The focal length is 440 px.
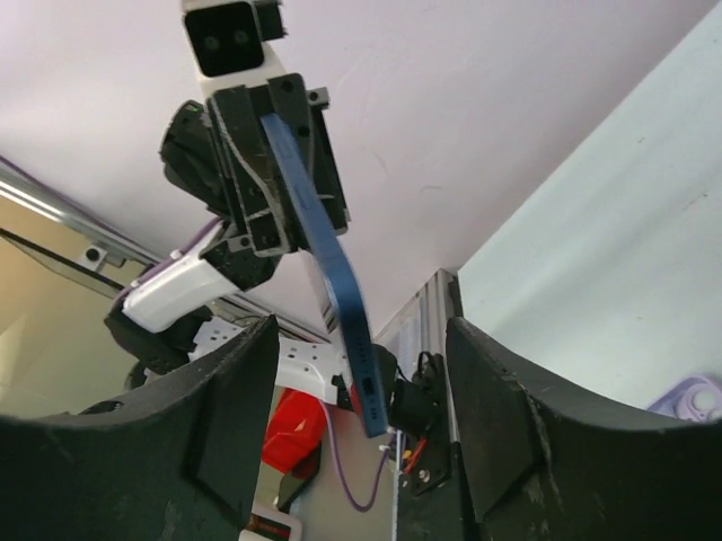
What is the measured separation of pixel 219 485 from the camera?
84 mm

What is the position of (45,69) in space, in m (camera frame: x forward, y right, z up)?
(0.688, -0.494, 0.302)

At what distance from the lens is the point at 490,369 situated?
93 mm

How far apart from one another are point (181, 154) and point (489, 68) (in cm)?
47.7

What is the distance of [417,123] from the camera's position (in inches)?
26.90

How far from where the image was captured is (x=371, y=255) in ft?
2.738

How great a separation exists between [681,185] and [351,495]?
0.601 meters

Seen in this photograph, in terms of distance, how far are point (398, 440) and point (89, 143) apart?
0.705 m

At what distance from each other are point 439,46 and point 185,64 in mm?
376

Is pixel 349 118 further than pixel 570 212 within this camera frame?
Yes

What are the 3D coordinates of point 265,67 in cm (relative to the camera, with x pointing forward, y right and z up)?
(27.0, -5.9, 12.1)

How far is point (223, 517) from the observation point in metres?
0.087

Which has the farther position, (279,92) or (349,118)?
(349,118)

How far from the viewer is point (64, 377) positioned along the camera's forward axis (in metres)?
0.932

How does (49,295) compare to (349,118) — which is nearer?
(349,118)

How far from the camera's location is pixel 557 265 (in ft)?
1.744

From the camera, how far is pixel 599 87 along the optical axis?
625mm
